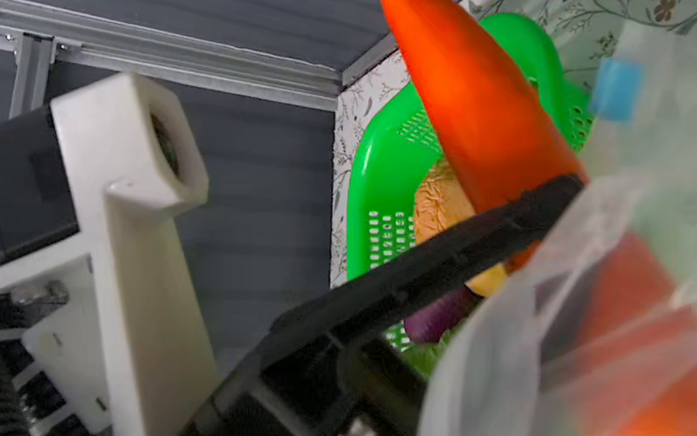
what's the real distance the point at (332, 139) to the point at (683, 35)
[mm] 601 mm.
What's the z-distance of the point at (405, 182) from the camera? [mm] 520 mm.
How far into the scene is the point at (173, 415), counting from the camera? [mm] 140 mm.
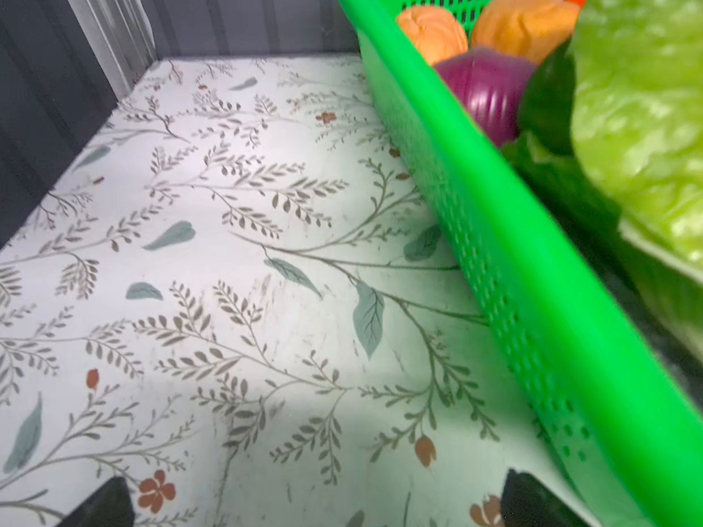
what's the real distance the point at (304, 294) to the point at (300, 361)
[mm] 35 mm.
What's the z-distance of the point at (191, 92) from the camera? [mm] 328 mm.
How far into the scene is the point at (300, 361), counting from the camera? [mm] 174 mm.
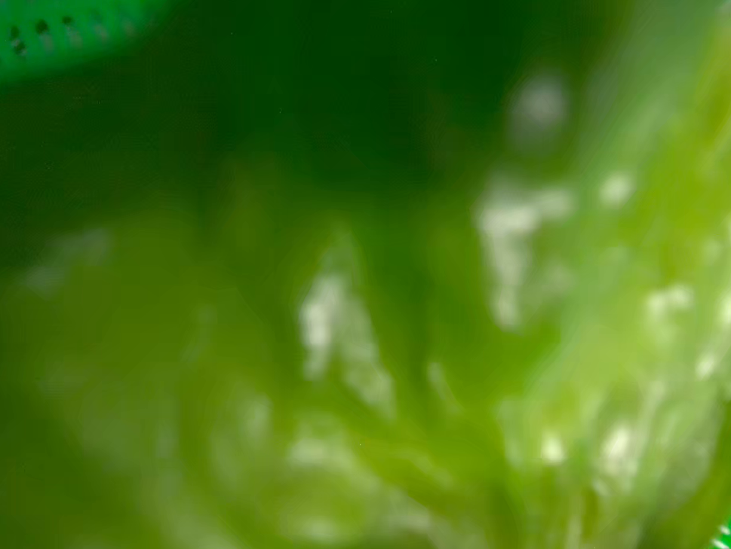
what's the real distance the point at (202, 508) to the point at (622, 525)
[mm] 108 mm.
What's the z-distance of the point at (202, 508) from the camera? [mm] 109 mm.
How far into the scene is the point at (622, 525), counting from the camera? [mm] 90 mm.
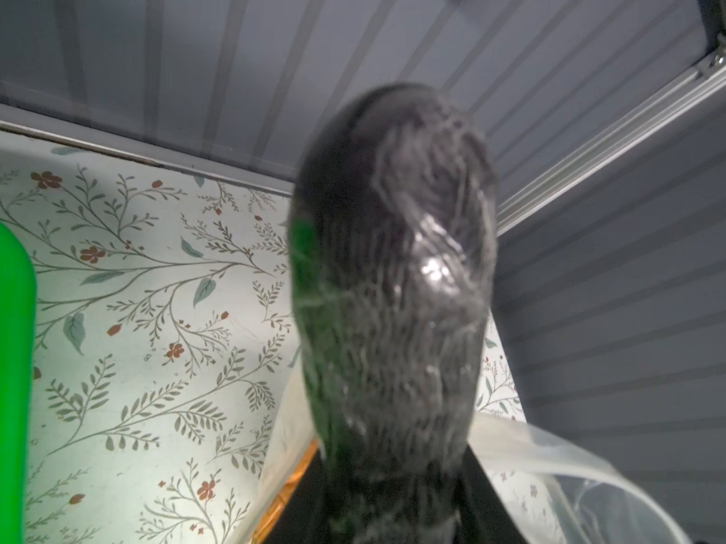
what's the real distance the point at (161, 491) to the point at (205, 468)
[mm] 31 mm.
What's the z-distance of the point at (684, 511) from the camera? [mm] 367 mm.
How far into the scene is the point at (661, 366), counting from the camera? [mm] 399 mm.
